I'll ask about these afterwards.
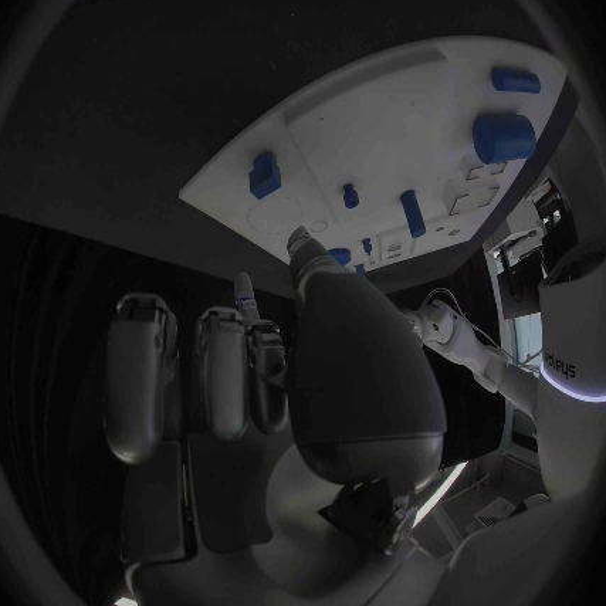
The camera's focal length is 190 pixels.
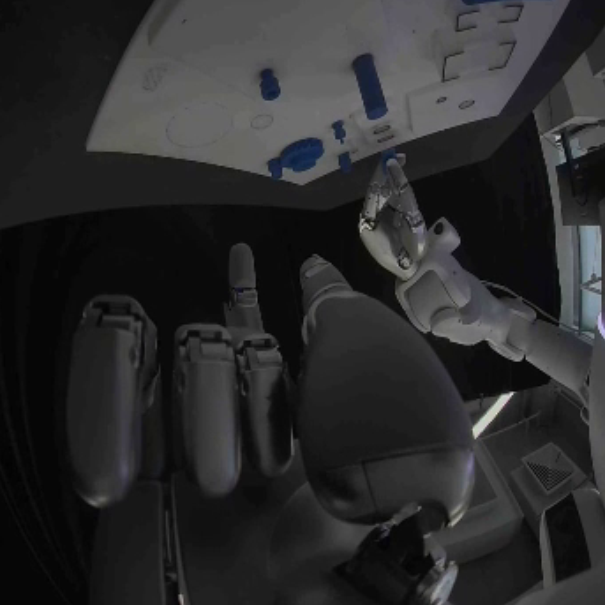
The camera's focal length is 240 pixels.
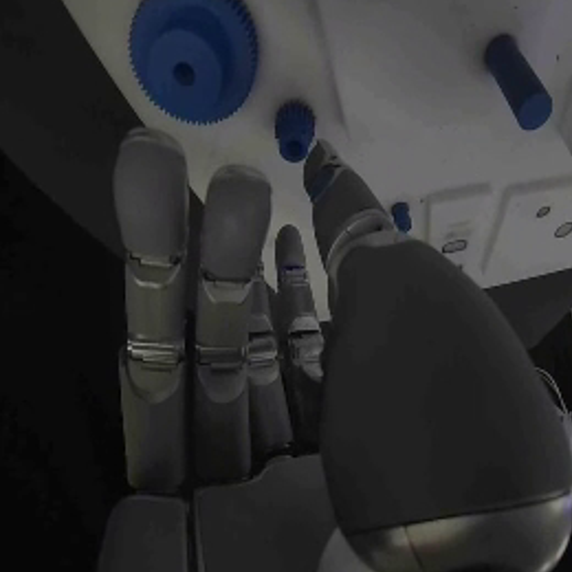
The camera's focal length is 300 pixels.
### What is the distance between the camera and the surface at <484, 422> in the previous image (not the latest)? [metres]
1.245

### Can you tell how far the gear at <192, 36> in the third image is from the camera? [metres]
0.104

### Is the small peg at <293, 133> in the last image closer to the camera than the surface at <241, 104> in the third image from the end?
no

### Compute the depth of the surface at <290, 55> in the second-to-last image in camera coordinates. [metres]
0.122

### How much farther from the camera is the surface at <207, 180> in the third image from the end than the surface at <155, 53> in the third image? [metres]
0.029

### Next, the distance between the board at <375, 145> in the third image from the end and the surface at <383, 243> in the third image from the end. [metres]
0.195

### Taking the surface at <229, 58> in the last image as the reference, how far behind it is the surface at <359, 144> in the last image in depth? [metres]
0.049

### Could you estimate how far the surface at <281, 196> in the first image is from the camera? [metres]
0.178

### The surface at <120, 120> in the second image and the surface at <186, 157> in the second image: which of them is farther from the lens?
surface at <186, 157> in the second image

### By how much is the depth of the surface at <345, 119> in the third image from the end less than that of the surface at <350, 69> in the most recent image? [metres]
0.021

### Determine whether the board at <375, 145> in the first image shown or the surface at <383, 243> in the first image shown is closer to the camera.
board at <375, 145> in the first image shown

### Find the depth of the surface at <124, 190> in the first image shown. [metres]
0.116

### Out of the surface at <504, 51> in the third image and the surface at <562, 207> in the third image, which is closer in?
surface at <504, 51> in the third image

